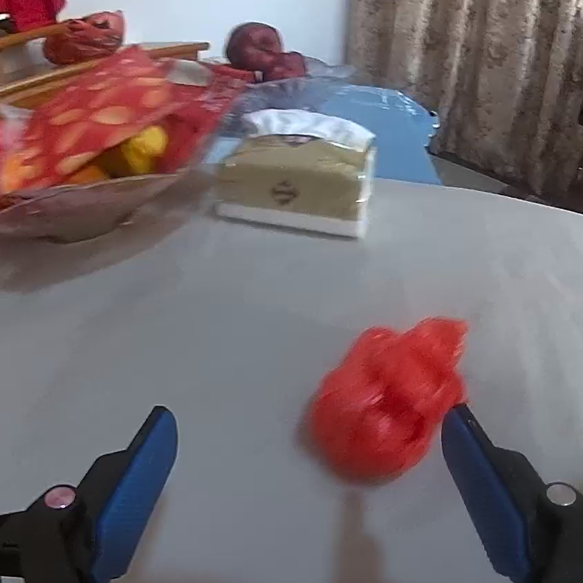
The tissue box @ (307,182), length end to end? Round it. 12 cm.
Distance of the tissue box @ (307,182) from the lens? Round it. 30 cm.
